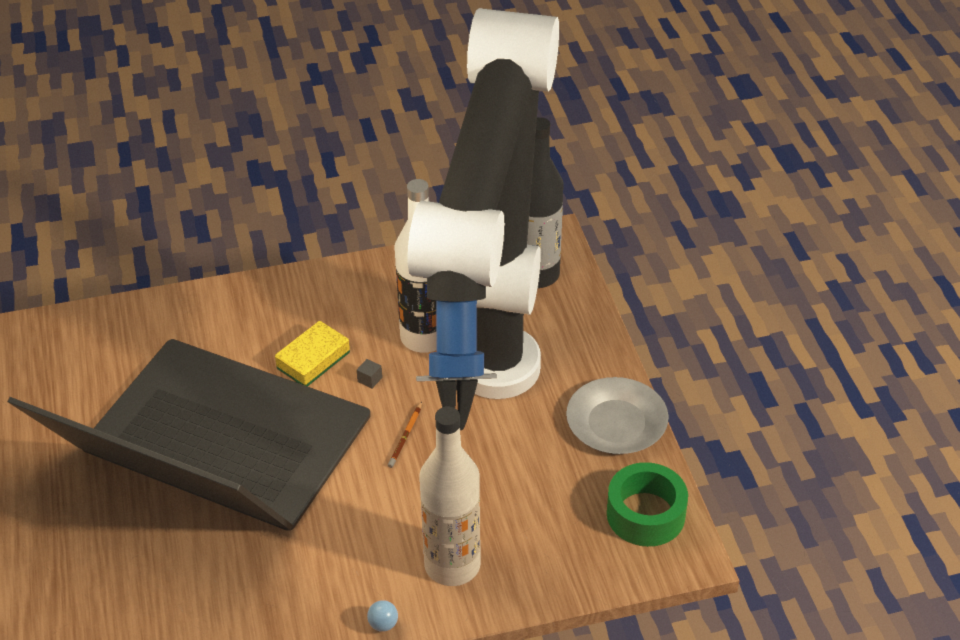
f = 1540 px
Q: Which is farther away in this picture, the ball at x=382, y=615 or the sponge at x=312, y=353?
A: The sponge.
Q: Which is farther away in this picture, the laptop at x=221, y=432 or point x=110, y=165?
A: Point x=110, y=165.
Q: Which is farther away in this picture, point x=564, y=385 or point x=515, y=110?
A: Point x=564, y=385.
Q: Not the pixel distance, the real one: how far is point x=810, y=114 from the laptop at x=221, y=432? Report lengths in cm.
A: 203 cm.
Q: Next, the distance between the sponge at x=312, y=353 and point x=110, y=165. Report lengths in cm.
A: 151 cm.
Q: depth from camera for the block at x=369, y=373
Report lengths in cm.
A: 229 cm.
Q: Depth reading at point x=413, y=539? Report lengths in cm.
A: 211 cm.
